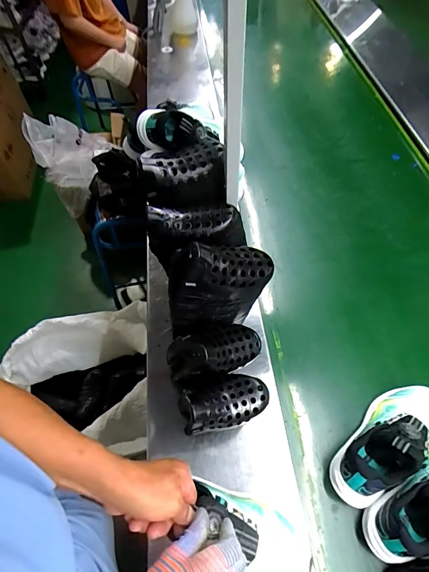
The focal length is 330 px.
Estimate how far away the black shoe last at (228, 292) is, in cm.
48.2
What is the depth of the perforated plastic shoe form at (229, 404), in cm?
47.1
